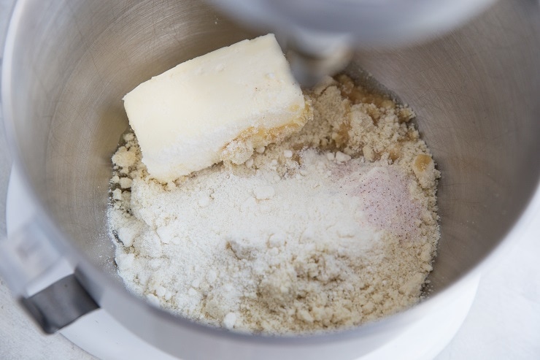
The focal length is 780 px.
Depth to the stick of butter, please.
about 38.9 cm
Checking: how far is the dry ingredient pile from my camera right now?
about 38.4 cm
Quick one: depth of the spot at (298, 258)?
about 37.2 cm
